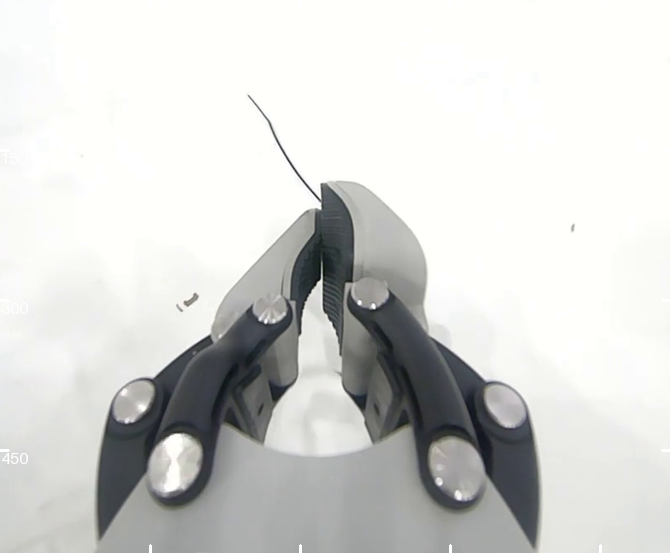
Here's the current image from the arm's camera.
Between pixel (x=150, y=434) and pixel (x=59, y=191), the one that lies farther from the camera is pixel (x=59, y=191).
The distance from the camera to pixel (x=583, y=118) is fifteen centimetres.
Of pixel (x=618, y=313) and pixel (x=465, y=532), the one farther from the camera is pixel (x=618, y=313).
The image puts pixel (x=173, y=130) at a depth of eighteen centimetres.
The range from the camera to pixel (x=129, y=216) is eighteen centimetres.
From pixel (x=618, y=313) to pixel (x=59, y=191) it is twenty-seven centimetres.
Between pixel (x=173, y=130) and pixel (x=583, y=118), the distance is nineteen centimetres.
